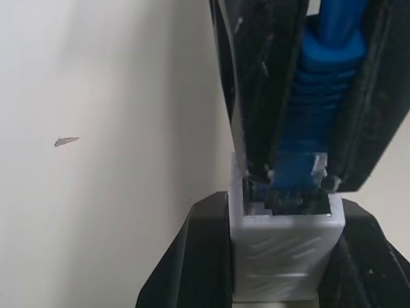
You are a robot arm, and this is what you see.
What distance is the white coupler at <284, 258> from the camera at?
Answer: 7.5 cm
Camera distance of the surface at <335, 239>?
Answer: 7.0 cm
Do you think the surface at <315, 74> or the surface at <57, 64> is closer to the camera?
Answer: the surface at <315, 74>
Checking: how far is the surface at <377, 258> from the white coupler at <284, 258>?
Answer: 1.8 cm
